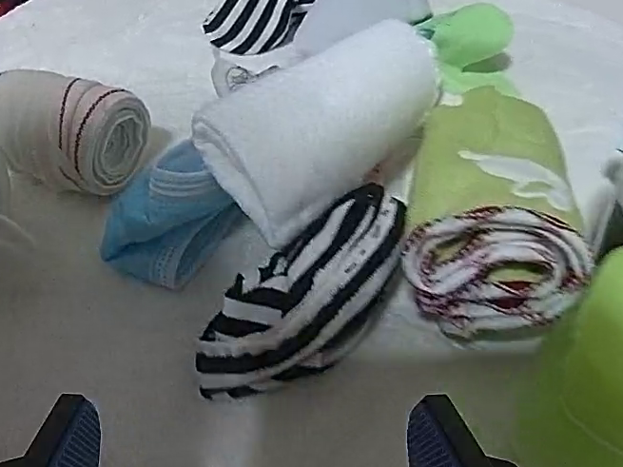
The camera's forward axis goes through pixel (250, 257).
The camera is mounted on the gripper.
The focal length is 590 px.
xyz of the black-and-white striped sock relative to the camera, in centimetres, axes x right, y down, z forward. 1.4, 0.8, 16.0
